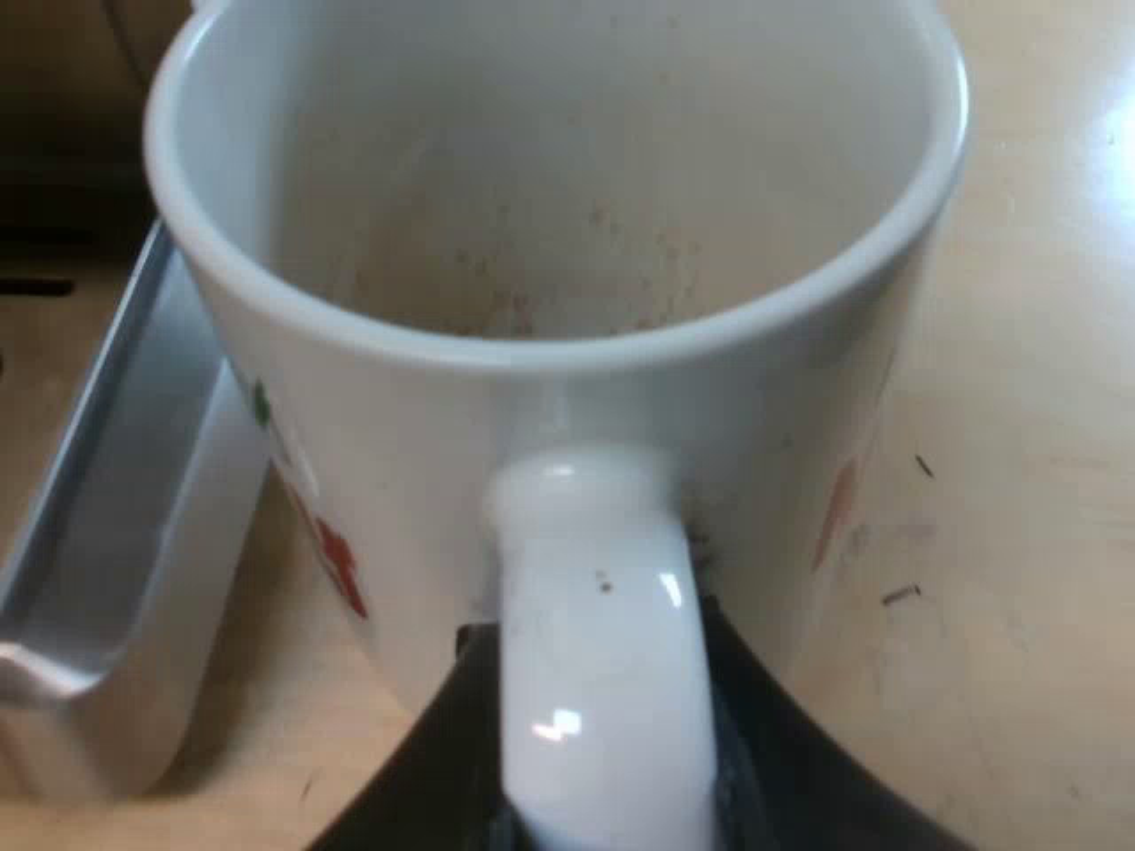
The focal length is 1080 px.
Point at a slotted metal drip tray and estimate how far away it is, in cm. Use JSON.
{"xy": [116, 577], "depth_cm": 21.1}
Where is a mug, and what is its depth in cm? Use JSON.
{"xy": [557, 273], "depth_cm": 17.1}
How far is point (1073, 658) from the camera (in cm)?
25.3
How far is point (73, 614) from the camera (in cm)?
20.7
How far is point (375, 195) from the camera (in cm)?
15.0
